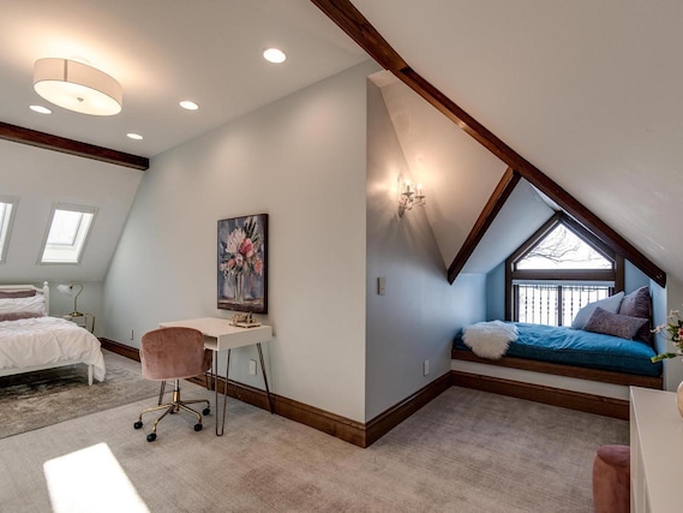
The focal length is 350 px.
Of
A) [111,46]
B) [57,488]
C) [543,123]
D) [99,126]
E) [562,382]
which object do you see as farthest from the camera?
[99,126]

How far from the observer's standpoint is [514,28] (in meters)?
0.98

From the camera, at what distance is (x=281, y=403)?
10.2 ft

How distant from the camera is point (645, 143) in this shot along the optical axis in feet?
3.20

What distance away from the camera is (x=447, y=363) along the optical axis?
12.8ft

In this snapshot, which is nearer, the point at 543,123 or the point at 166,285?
the point at 543,123

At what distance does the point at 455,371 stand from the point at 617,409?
1498 millimetres

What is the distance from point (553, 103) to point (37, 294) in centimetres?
665

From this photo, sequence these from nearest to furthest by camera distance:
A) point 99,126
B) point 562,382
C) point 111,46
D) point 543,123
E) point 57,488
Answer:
point 543,123 < point 57,488 < point 111,46 < point 562,382 < point 99,126

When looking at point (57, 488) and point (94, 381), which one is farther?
point (94, 381)

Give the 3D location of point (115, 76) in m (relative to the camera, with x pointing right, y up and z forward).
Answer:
(-1.84, 1.48, 2.96)

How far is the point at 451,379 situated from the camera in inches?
156

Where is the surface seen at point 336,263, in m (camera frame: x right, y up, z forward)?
(-0.03, -0.06, 2.76)

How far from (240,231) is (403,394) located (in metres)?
2.17

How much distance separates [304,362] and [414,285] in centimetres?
120

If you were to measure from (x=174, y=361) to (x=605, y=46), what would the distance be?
3.09 meters

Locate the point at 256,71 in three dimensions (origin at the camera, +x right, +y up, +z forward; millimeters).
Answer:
(-667, 1462, 2805)

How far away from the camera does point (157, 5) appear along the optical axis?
2.13 m

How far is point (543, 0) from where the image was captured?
2.56ft

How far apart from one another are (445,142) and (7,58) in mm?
3398

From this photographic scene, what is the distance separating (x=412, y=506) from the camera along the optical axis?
190 cm

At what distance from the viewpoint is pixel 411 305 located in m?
3.16

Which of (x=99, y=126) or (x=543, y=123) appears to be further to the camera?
(x=99, y=126)
